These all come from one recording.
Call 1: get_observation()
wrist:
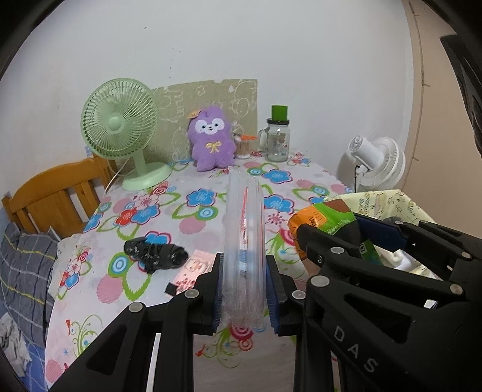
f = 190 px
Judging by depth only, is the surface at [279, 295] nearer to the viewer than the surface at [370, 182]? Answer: Yes
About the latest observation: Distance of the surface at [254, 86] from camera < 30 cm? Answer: No
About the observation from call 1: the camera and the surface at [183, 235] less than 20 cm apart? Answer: No
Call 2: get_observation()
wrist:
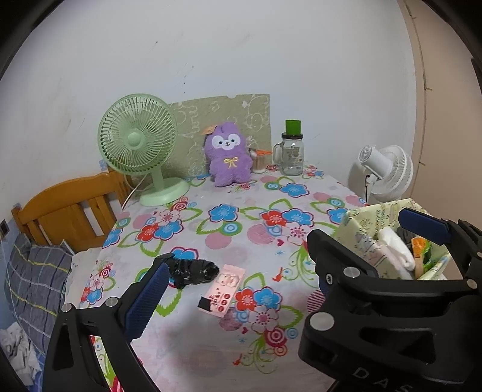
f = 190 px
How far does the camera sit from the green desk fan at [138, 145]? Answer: About 37 cm
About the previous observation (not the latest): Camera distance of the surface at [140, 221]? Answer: About 36 cm
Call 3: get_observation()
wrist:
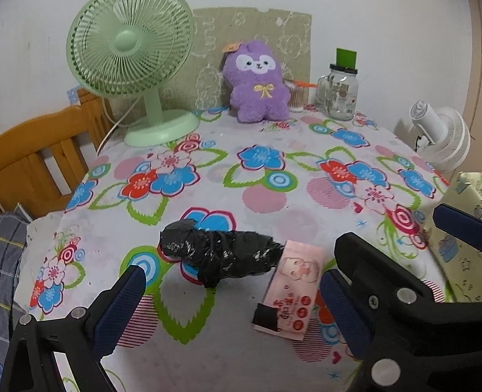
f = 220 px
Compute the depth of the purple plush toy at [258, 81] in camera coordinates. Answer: About 42 cm
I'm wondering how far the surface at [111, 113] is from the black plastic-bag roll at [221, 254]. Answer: About 53 cm
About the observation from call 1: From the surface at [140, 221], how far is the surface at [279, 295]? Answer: About 38 cm
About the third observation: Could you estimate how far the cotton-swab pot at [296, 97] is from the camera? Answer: About 50 cm
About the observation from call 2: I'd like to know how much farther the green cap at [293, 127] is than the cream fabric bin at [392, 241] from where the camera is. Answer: About 31 cm
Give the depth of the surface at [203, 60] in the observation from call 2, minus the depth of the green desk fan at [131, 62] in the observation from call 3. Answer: 21 cm
